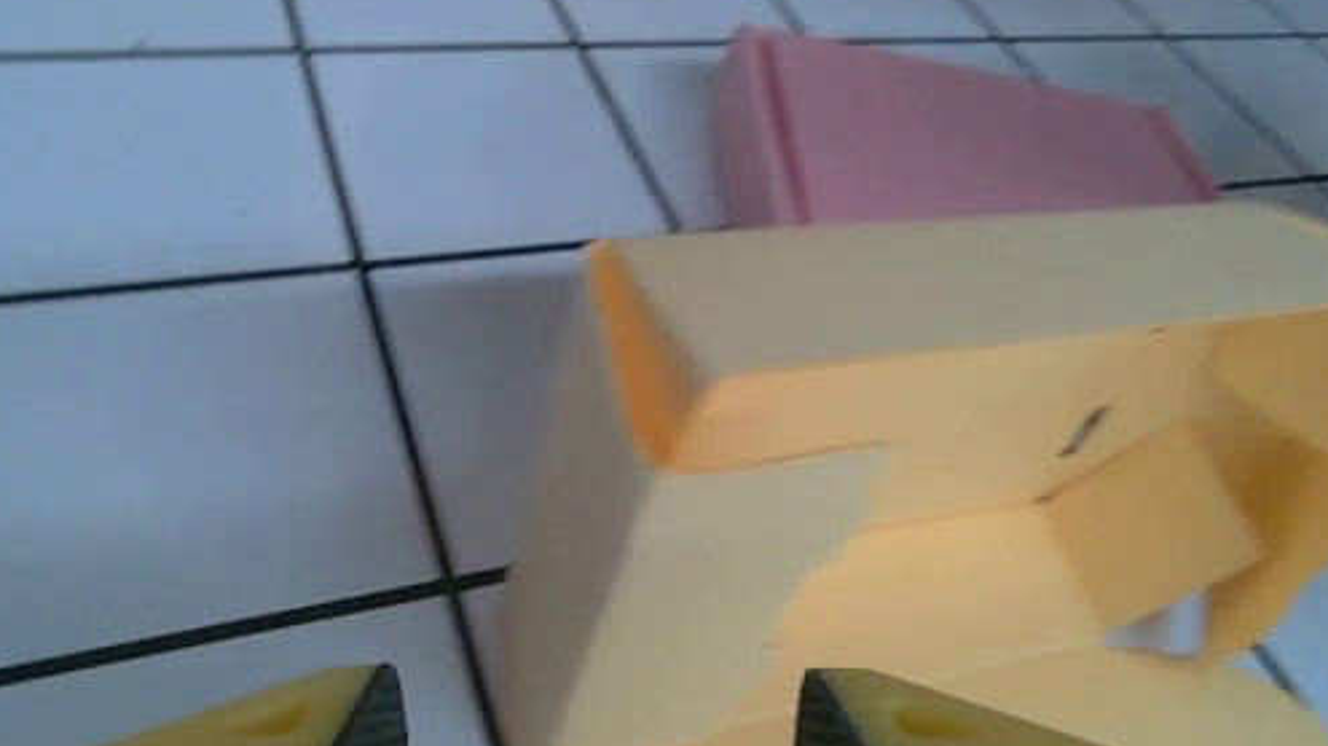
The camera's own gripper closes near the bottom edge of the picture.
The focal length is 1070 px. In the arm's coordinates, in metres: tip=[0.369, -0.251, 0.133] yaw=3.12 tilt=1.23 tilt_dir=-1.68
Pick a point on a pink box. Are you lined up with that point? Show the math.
Pink box: at (833, 130)
Where the gripper would land if lowered straight down: below the picture
Error right in the picture ≈ 0.091 m
Error up in the picture ≈ 0.220 m
Picture right, in the arm's axes = (cos(yaw), sin(yaw)) = (cos(3.12), sin(3.12)) = (-1.000, 0.022)
Picture up, in the arm's axes = (-sin(yaw), cos(yaw)) = (-0.022, -1.000)
Move = error right * picture right + error up * picture up = 0.091 * (-1.000, 0.022) + 0.220 * (-0.022, -1.000) = (-0.096, -0.218) m
Target = tip + move = (0.369, -0.251) + (-0.096, -0.218) = (0.273, -0.469) m
Length of the move = sqrt((-0.096)^2 + (-0.218)^2) = 0.238 m
Lined up (within 0.02 m)? 0.238 >= 0.02, so no
